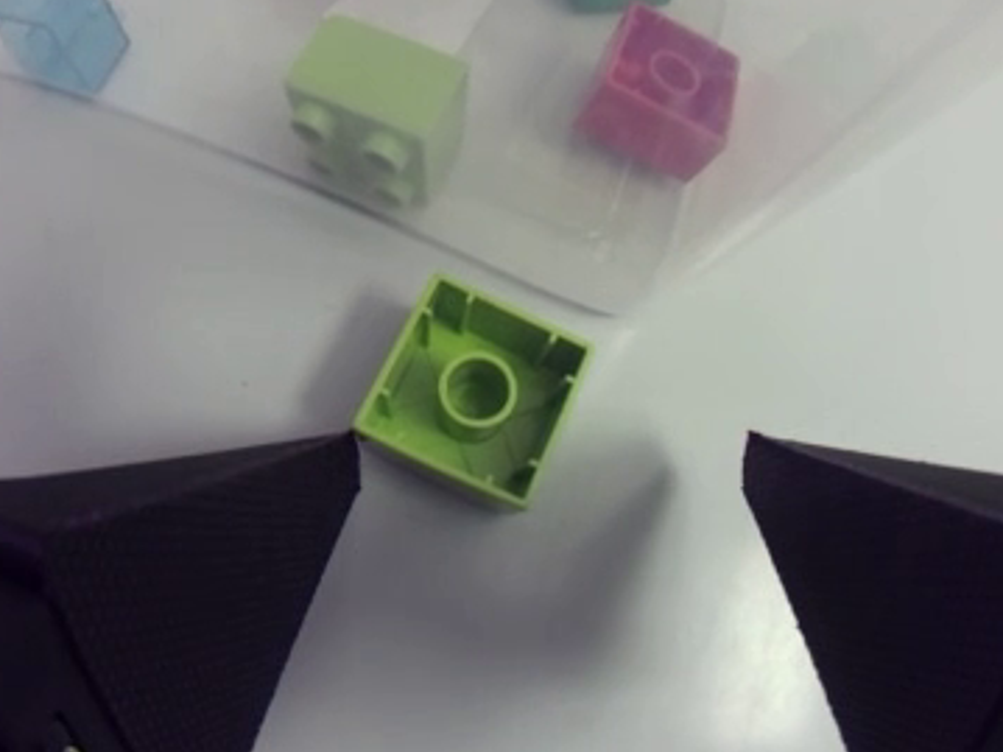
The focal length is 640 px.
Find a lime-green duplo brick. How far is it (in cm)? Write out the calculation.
Position in the image: (456, 384)
Edge pixels: (436, 473), (513, 308)
Apparent size = √((513 - 436)² + (473 - 308)²) = 182 px
True size ≈ 3.3 cm
Distance from the camera = focal length · true size / apparent size = 640 · 3.3 / 182 = 11.6 cm
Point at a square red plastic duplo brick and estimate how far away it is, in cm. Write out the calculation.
Position in the image: (655, 118)
Edge pixels: (600, 62), (728, 126)
Apparent size = √((728 - 600)² + (126 - 62)²) = 143 px
True size ≈ 1.8 cm
Distance from the camera = focal length · true size / apparent size = 640 · 1.8 / 143 = 8.1 cm
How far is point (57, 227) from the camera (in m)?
0.12
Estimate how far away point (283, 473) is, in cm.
7.8
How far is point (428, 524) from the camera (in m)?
0.11
